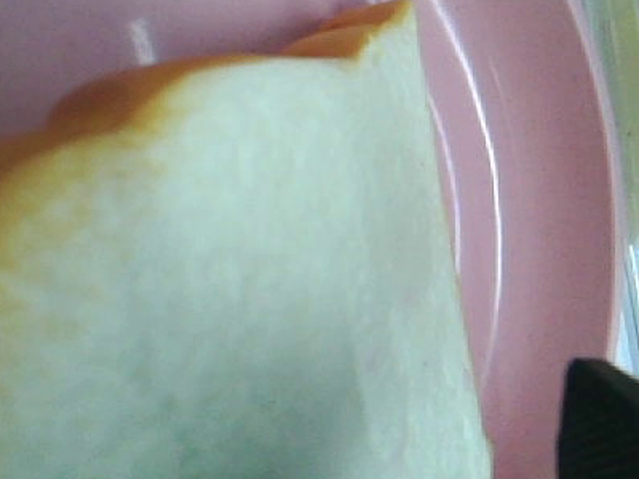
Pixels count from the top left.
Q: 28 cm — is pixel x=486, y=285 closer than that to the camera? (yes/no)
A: Yes
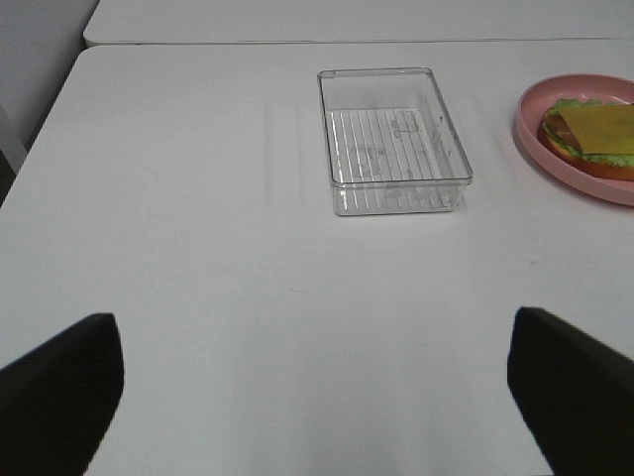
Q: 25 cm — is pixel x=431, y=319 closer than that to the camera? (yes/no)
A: No
